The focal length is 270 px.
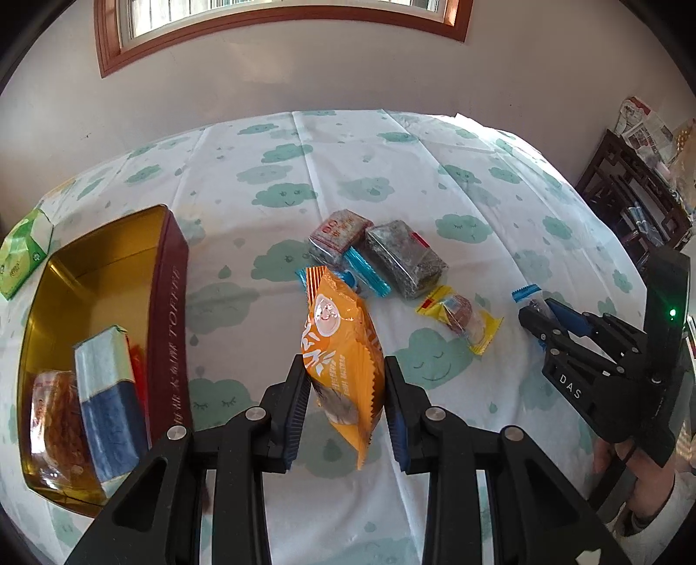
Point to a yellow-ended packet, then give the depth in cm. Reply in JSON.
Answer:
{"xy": [461, 317], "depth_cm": 17.3}

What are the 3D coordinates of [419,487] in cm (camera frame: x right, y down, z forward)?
(4.5, 11.9, 13.1)

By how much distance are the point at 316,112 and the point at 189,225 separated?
1.108 feet

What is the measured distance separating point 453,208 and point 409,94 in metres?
1.02

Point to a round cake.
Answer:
(55,413)

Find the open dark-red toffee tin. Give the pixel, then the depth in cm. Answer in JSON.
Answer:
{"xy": [168, 304], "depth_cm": 15.3}

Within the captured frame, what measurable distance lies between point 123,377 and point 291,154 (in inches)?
12.35

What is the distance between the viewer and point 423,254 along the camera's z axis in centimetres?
19.5

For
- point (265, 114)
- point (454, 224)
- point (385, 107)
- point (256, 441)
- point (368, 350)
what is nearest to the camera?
point (256, 441)

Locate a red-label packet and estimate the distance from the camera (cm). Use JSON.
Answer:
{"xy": [339, 235], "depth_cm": 20.3}

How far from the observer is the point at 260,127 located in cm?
36.7

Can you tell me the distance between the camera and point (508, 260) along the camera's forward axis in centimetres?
23.9

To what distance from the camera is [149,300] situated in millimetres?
130

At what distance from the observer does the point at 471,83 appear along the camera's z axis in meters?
0.85

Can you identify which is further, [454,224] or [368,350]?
[454,224]

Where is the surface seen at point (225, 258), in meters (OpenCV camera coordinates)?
(-0.104, -0.032, 0.214)

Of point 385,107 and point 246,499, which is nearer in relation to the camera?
point 246,499

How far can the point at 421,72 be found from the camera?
32.21 inches

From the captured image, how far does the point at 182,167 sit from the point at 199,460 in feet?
1.25

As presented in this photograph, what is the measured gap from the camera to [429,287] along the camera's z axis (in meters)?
0.20

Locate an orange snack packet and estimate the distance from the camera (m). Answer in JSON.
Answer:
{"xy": [342, 348], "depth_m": 0.095}

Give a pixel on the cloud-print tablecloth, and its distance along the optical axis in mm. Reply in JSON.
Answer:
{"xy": [348, 165], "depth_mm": 303}

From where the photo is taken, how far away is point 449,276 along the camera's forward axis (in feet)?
0.72
